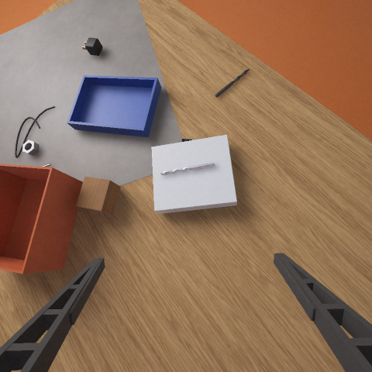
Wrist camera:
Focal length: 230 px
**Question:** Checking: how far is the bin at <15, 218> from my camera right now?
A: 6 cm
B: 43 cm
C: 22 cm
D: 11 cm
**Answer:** B

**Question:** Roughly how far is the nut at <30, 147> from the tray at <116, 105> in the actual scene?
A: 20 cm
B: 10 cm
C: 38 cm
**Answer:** A

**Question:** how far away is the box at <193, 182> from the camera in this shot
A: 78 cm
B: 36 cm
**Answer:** B

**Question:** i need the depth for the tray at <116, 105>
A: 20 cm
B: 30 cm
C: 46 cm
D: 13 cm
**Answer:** C

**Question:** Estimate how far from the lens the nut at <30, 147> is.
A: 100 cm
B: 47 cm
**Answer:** B

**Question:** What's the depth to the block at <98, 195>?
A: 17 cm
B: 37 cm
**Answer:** B

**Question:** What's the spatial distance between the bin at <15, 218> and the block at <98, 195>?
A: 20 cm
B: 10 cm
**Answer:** A

